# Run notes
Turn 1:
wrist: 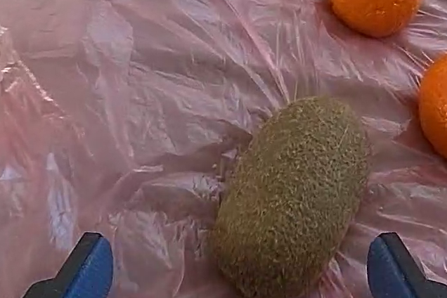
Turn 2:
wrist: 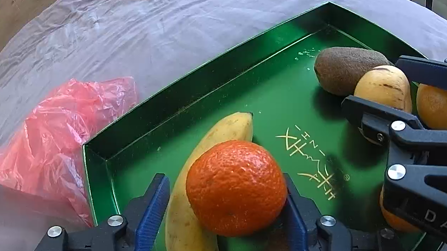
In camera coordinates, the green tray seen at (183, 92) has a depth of 19.1 cm.
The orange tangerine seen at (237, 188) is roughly 4.4 cm across.
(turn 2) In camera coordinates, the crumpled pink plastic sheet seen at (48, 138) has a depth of 16.3 cm.
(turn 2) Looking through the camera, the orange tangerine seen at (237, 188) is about 8.5 cm away.
